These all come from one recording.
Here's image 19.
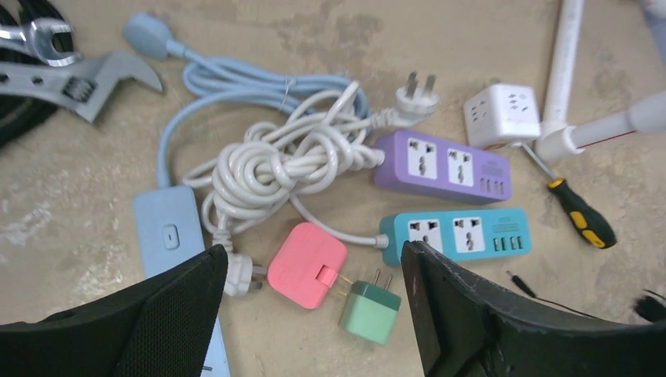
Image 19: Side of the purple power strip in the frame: right.
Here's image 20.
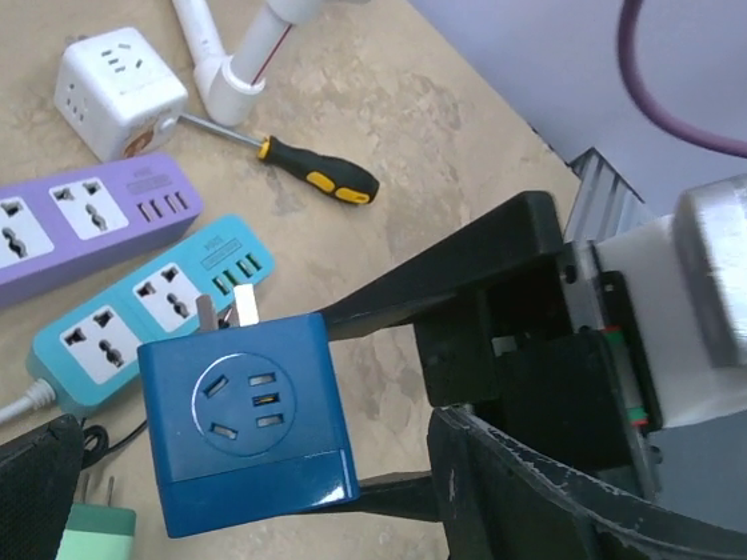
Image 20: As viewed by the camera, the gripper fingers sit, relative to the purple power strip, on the right.
